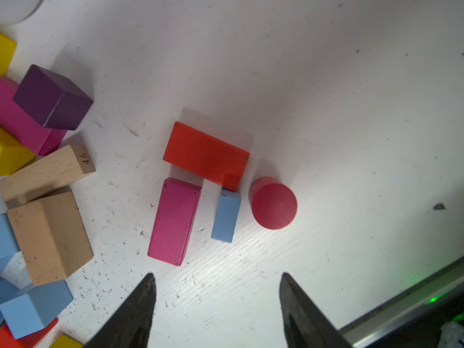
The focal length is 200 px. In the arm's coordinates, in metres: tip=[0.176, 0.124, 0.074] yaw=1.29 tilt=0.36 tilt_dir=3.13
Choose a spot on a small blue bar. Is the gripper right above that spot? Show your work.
Small blue bar: at (226, 215)
Going straight down, the gripper lands at: (225, 243)
Gap right in the image ≈ 0.001 m
Gap up in the image ≈ 0.019 m
Image right, in the arm's axes = (cos(yaw), sin(yaw)) = (cos(1.29), sin(1.29)) = (0.277, 0.961)
Image up, in the arm's axes = (-sin(yaw), cos(yaw)) = (-0.961, 0.277)
Move = gap right × image right + gap up × image up = 0.001 × (0.277, 0.961) + 0.019 × (-0.961, 0.277) = (-0.018, 0.006) m
Target = tip + move = (0.176, 0.124) + (-0.018, 0.006) = (0.158, 0.130) m
Distance to move = √((-0.018)² + 0.006²) = 0.019 m
Lined up (within 0.02 m)? 0.019 < 0.02, so yes
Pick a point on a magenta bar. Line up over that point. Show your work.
Magenta bar: at (174, 221)
Going straight down, the gripper lands at: (225, 243)
Gap right in the image ≈ -0.040 m
Gap up in the image ≈ 0.008 m
Image right, in the arm's axes = (cos(yaw), sin(yaw)) = (cos(1.29), sin(1.29)) = (0.277, 0.961)
Image up, in the arm's axes = (-sin(yaw), cos(yaw)) = (-0.961, 0.277)
Move = gap right × image right + gap up × image up = -0.040 × (0.277, 0.961) + 0.008 × (-0.961, 0.277) = (-0.019, -0.036) m
Target = tip + move = (0.176, 0.124) + (-0.019, -0.036) = (0.157, 0.088) m
Distance to move = √((-0.019)² + (-0.036)²) = 0.041 m
Lined up to begin with (within 0.02 m)? 0.041 ≥ 0.02, so no
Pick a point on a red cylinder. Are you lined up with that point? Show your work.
Red cylinder: at (273, 205)
Going straight down, the gripper lands at: (225, 243)
Gap right in the image ≈ 0.031 m
Gap up in the image ≈ 0.026 m
Image right, in the arm's axes = (cos(yaw), sin(yaw)) = (cos(1.29), sin(1.29)) = (0.277, 0.961)
Image up, in the arm's axes = (-sin(yaw), cos(yaw)) = (-0.961, 0.277)
Move = gap right × image right + gap up × image up = 0.031 × (0.277, 0.961) + 0.026 × (-0.961, 0.277) = (-0.016, 0.037) m
Target = tip + move = (0.176, 0.124) + (-0.016, 0.037) = (0.160, 0.161) m
Distance to move = √((-0.016)² + 0.037²) = 0.040 m
Lined up (within 0.02 m)? 0.040 ≥ 0.02, so no
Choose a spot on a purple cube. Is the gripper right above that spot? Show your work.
Purple cube: at (53, 98)
Going straight down, the gripper lands at: (225, 243)
Gap right in the image ≈ -0.118 m
Gap up in the image ≈ 0.092 m
Image right, in the arm's axes = (cos(yaw), sin(yaw)) = (cos(1.29), sin(1.29)) = (0.277, 0.961)
Image up, in the arm's axes = (-sin(yaw), cos(yaw)) = (-0.961, 0.277)
Move = gap right × image right + gap up × image up = -0.118 × (0.277, 0.961) + 0.092 × (-0.961, 0.277) = (-0.121, -0.088) m
Target = tip + move = (0.176, 0.124) + (-0.121, -0.088) = (0.055, 0.036) m
Distance to move = √((-0.121)² + (-0.088)²) = 0.150 m
Lined up (within 0.02 m)? 0.150 ≥ 0.02, so no
